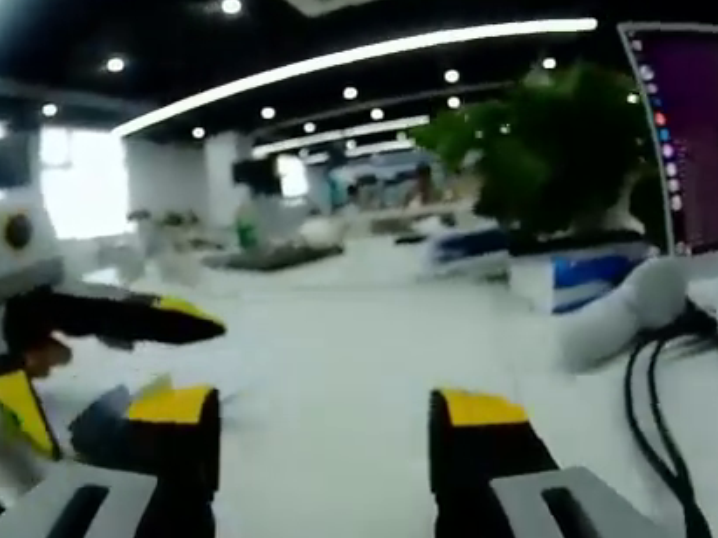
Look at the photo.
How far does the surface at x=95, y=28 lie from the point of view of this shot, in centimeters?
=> 218.7 centimeters
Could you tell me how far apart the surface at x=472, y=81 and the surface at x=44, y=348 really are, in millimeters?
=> 5943 millimeters
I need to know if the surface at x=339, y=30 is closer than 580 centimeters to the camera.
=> yes
